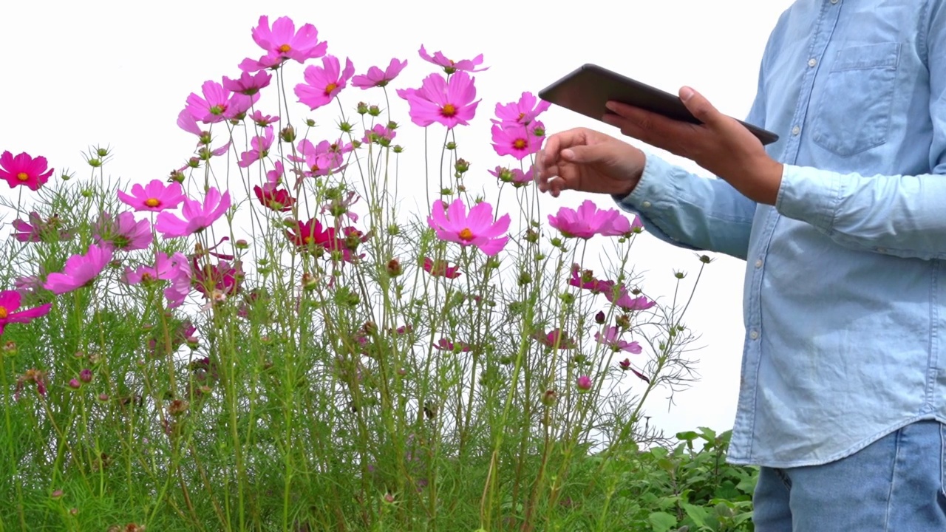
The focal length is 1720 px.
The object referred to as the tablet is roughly 0.22 metres long.
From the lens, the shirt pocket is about 1.69 metres away.
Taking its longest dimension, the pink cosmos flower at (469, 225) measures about 0.08 metres.
